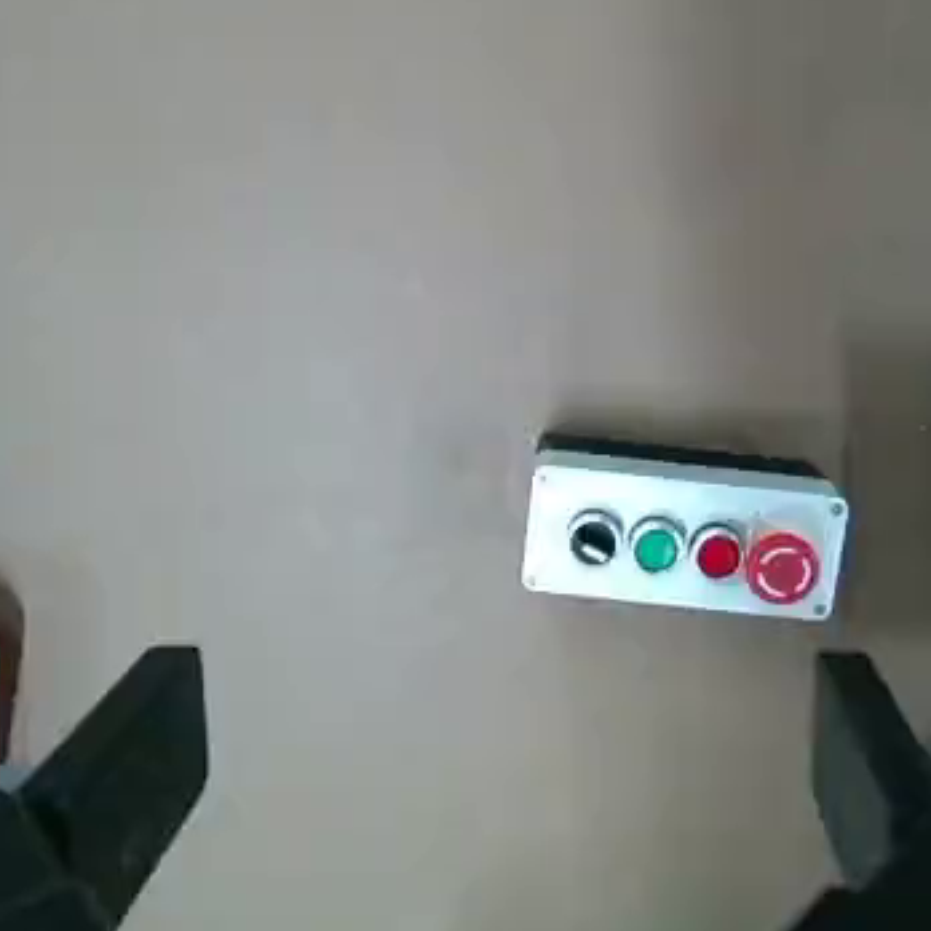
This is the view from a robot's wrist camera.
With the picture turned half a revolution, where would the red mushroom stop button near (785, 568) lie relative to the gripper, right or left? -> left
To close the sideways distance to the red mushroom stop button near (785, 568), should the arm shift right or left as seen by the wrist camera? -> right
